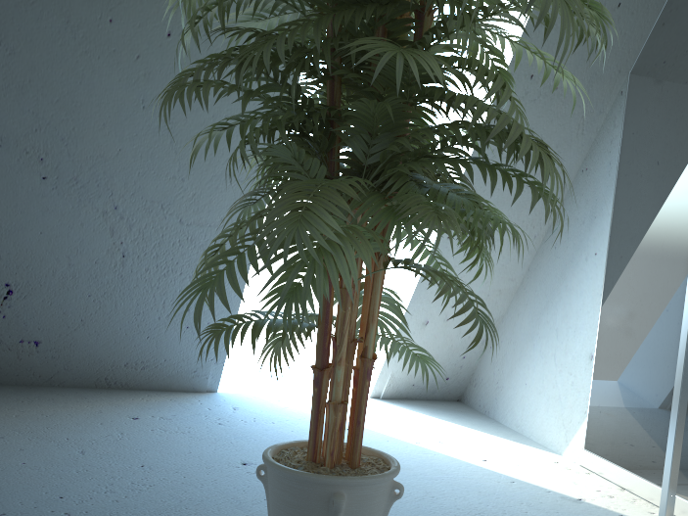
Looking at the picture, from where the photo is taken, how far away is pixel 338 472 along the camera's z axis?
1.72 metres

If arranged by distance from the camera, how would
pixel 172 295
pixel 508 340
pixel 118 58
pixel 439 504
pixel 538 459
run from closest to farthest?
1. pixel 439 504
2. pixel 118 58
3. pixel 538 459
4. pixel 172 295
5. pixel 508 340

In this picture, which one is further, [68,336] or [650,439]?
[68,336]

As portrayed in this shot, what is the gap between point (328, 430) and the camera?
174cm

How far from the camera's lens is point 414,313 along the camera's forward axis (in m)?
3.51

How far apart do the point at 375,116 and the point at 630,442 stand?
165 centimetres

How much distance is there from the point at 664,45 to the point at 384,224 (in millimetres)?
1642

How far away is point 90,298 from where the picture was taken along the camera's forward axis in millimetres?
3164

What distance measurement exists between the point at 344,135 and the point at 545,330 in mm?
1859

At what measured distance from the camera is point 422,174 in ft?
5.01

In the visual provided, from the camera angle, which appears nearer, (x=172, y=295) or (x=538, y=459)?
(x=538, y=459)

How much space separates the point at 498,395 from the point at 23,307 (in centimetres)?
187

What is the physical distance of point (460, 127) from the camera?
1.55 meters

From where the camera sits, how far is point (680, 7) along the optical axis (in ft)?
8.78

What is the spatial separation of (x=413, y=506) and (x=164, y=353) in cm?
141

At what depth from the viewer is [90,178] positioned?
112 inches

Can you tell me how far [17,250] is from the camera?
298 cm

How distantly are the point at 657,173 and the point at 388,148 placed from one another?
4.84ft

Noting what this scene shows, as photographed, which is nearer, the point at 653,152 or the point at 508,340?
the point at 653,152

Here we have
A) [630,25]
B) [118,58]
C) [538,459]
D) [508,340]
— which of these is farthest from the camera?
[508,340]

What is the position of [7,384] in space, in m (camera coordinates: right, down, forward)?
(-1.27, 0.48, 3.37)

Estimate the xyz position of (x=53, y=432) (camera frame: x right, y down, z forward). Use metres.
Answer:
(-0.90, 0.54, 2.77)

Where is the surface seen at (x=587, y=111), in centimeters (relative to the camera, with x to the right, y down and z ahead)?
(85, -51, 299)
